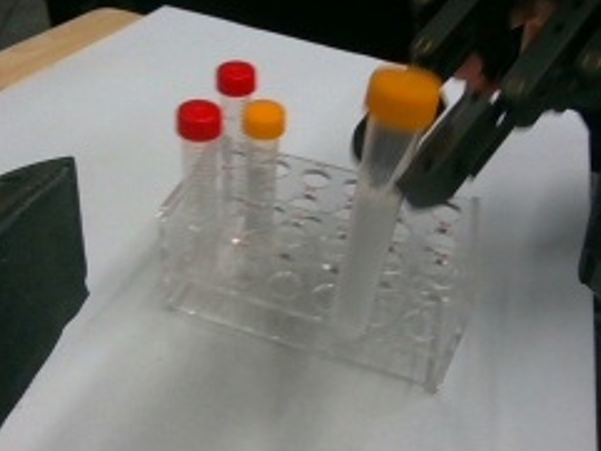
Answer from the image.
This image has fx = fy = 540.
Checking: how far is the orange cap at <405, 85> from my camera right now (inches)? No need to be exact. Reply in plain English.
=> Somewhere near 6 inches.
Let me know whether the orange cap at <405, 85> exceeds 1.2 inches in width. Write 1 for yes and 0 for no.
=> 0
